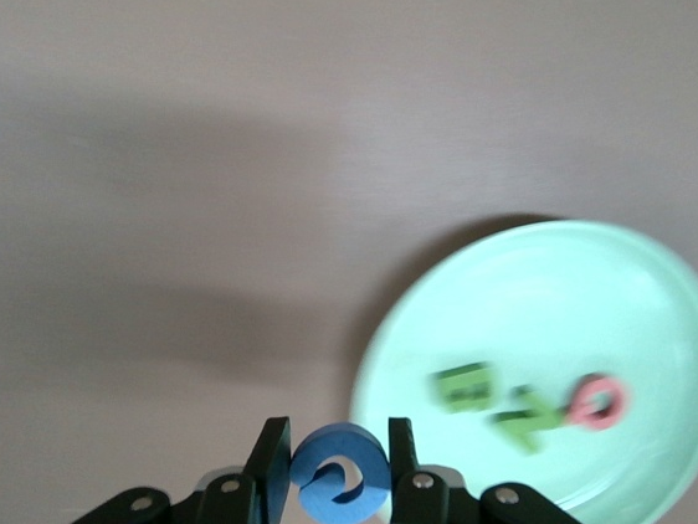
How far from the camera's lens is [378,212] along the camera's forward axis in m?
0.24

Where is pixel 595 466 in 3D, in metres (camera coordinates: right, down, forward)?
(0.143, 0.119, 0.270)

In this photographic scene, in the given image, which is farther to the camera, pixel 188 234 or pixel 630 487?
pixel 630 487

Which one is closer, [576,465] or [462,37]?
[462,37]

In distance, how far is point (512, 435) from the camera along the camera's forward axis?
0.26m

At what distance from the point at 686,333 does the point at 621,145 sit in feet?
0.35

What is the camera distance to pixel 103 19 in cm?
21.4

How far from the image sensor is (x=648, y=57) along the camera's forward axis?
0.24m

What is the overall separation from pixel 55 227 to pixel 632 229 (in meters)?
0.29

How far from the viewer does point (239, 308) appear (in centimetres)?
24.3

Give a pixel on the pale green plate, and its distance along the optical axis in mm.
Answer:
(553, 378), 259 mm

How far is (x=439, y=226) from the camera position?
9.57 inches

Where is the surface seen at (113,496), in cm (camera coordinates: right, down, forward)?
(-12.4, 12.4, 25.6)

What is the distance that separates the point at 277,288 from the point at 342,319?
36 millimetres

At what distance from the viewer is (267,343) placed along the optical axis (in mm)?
247

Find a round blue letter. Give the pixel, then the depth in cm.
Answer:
[339,474], 14.4 cm

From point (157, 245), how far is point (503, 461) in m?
0.22

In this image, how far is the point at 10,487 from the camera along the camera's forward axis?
0.25 m

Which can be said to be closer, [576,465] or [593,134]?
[593,134]
